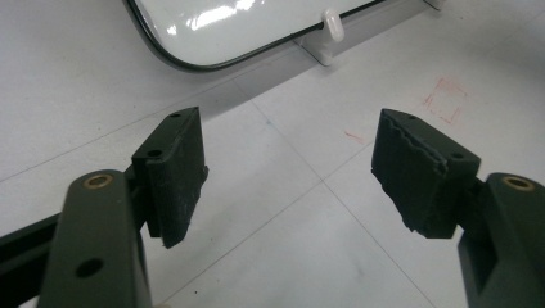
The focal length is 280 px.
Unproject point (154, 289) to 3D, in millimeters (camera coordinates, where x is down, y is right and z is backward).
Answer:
(60, -52, -123)

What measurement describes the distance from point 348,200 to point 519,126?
6.79 inches

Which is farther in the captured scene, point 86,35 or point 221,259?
point 86,35

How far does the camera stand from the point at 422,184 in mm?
84

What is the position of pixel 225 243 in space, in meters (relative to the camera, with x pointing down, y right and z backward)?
(0.044, -0.023, -0.138)

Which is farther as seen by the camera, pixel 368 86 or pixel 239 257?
pixel 368 86

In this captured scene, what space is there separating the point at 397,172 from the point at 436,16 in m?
0.264

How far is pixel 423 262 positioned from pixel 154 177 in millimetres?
146

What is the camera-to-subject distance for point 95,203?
0.221ft

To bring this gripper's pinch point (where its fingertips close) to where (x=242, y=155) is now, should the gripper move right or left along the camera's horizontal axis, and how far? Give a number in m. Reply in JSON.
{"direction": "left", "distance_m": 0.022}

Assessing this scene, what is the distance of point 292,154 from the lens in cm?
17.0

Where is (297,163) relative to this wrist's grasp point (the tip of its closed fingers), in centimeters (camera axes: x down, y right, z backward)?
(1.0, 1.0, -6.0)

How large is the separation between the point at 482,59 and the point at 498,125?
7.8cm

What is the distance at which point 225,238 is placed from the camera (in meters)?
0.139

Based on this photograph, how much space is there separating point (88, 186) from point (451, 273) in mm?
175

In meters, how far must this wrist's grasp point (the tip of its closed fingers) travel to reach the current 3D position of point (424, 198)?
0.051

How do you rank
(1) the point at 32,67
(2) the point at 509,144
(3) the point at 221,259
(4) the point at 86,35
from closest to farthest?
1. (3) the point at 221,259
2. (1) the point at 32,67
3. (4) the point at 86,35
4. (2) the point at 509,144

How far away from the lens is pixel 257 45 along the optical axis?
6.49 inches

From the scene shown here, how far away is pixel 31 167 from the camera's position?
14.0cm

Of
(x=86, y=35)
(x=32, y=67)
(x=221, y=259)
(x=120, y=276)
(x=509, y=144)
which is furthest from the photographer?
(x=509, y=144)

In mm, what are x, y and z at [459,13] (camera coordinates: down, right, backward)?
(-148, 197, -291)

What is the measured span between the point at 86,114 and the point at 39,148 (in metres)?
0.029

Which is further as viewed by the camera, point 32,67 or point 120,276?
point 32,67

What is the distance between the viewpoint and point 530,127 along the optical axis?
0.732 feet

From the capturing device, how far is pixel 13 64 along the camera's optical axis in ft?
0.549

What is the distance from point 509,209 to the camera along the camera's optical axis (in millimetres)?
63

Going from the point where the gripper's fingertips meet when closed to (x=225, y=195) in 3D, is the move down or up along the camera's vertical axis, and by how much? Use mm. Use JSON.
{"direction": "down", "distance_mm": 27}
